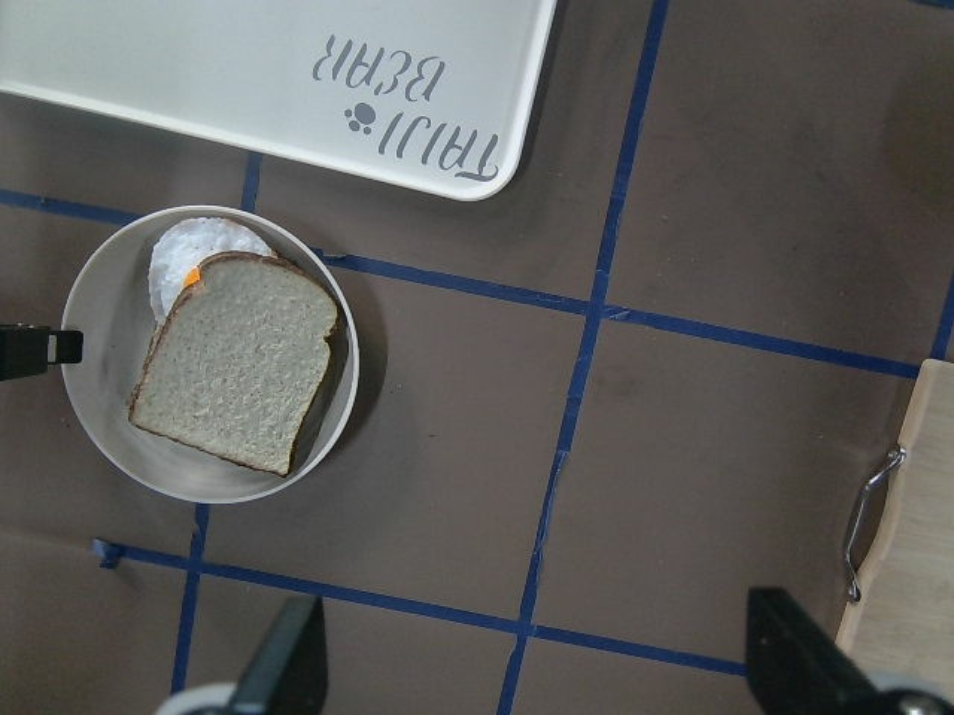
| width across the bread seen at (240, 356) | 4.1 inches |
